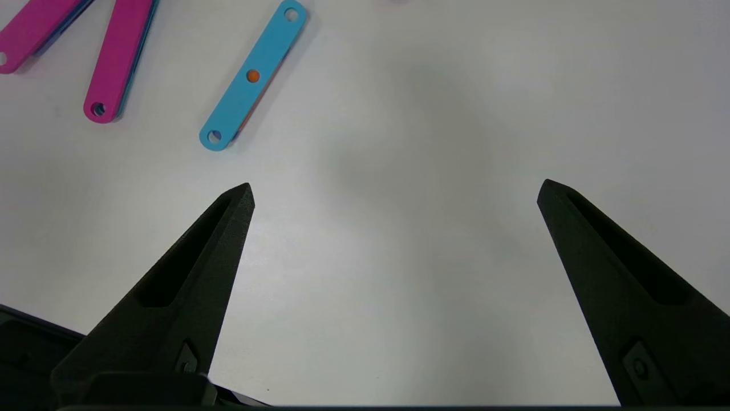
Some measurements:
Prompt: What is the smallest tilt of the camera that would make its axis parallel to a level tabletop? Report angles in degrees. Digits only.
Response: 83

